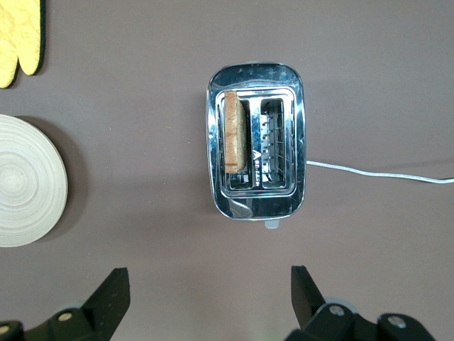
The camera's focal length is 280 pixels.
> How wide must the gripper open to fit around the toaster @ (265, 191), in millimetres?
151 millimetres
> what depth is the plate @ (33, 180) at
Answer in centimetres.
61.3 centimetres
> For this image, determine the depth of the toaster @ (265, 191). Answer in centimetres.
43.7 centimetres
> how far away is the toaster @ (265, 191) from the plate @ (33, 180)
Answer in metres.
0.528 metres
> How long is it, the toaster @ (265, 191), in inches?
9.7 inches
